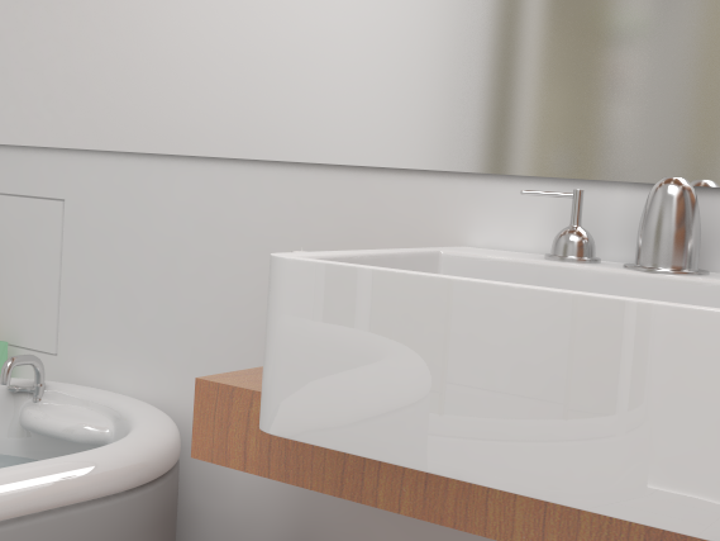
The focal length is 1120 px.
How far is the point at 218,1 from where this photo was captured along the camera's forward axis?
2.07 meters

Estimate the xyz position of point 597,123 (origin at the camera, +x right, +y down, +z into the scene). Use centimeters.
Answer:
(35, -22, 169)

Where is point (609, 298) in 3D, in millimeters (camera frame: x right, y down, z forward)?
(245, 27, 1131)

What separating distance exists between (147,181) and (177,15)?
0.33m

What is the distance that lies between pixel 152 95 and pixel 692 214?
3.57 ft

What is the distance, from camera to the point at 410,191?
1.88 m

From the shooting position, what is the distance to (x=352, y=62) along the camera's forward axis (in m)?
1.92

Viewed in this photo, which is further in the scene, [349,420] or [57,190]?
[57,190]

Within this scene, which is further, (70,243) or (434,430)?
(70,243)

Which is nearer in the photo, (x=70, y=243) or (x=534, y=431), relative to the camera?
(x=534, y=431)

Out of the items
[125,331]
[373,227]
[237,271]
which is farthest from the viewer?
[125,331]

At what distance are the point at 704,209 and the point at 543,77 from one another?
313mm

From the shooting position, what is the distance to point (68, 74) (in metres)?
2.29

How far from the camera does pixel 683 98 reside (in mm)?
1626

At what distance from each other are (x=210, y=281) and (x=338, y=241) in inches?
11.9

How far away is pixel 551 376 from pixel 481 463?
0.13 meters

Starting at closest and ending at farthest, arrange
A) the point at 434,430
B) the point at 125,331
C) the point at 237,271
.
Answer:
the point at 434,430 → the point at 237,271 → the point at 125,331

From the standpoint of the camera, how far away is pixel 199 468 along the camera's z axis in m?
2.15

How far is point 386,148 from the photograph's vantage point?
189 cm

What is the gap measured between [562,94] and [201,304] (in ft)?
2.63

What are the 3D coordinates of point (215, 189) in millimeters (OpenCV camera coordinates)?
(-272, -153, 2102)

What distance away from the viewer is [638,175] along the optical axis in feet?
5.46

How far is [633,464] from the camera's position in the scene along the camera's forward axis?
1.12 metres
